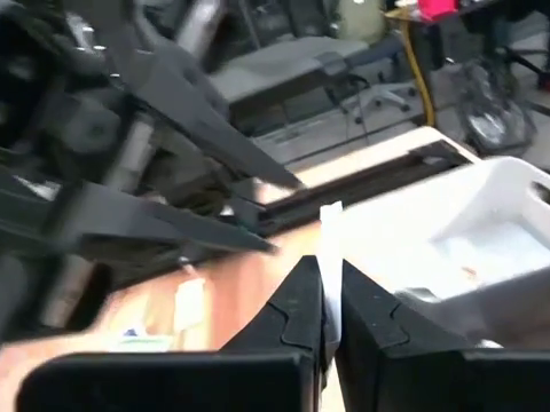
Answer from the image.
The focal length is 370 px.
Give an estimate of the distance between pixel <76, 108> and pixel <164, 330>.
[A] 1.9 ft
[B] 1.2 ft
B
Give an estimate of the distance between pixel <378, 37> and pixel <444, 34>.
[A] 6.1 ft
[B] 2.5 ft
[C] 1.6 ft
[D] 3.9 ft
B
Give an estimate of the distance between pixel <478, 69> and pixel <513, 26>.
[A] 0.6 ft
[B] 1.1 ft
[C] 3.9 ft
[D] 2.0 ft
C
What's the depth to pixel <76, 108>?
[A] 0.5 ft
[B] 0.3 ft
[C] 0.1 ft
A
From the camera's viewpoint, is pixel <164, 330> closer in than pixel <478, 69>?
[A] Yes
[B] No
A
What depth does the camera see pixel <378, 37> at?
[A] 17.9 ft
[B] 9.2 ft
B
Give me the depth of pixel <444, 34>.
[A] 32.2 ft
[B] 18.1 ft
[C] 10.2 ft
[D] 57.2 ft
C
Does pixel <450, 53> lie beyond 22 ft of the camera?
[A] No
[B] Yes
A
